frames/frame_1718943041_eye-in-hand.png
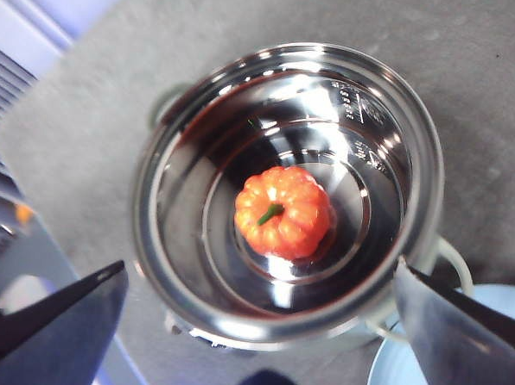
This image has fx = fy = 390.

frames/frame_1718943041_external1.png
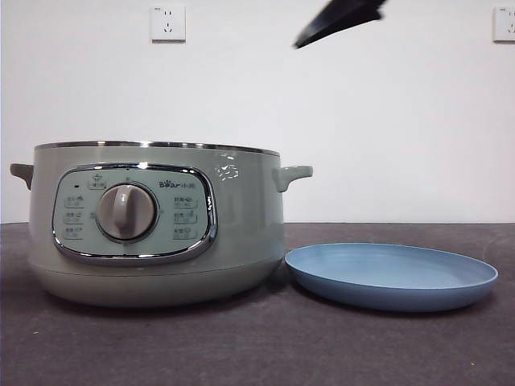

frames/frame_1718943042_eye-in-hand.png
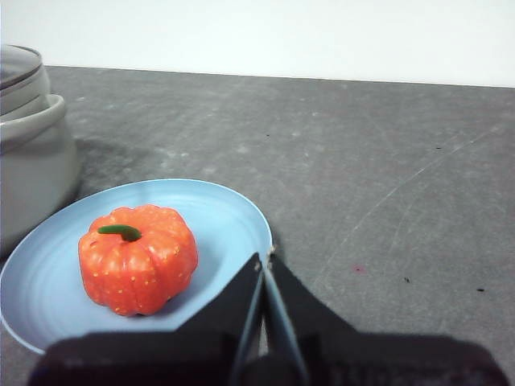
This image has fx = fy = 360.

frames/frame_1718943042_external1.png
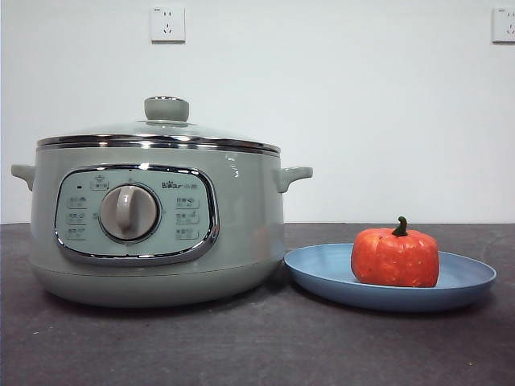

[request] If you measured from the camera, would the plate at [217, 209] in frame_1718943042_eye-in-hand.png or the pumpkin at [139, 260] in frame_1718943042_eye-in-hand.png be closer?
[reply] The pumpkin
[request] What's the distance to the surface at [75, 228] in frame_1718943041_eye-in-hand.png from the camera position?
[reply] Approximately 0.520 metres
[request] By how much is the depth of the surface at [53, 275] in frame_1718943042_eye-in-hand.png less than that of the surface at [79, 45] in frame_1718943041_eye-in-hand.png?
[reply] 0.389 metres
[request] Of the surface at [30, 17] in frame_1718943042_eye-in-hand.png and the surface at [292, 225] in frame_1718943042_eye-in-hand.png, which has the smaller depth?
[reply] The surface at [292, 225] in frame_1718943042_eye-in-hand.png
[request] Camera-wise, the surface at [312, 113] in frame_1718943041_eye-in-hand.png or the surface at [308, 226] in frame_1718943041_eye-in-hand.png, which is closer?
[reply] The surface at [308, 226] in frame_1718943041_eye-in-hand.png
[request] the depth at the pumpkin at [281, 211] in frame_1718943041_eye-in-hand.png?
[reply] Approximately 0.306 metres
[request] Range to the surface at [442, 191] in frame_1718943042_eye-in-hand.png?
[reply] Approximately 0.384 metres
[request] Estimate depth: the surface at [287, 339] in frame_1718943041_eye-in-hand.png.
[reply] Approximately 0.241 metres
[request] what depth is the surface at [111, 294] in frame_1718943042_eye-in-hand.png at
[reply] Approximately 0.234 metres
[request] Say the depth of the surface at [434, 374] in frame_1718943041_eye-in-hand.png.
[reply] Approximately 0.104 metres
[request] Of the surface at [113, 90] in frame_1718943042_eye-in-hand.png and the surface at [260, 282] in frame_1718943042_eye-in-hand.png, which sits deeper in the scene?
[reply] The surface at [113, 90] in frame_1718943042_eye-in-hand.png
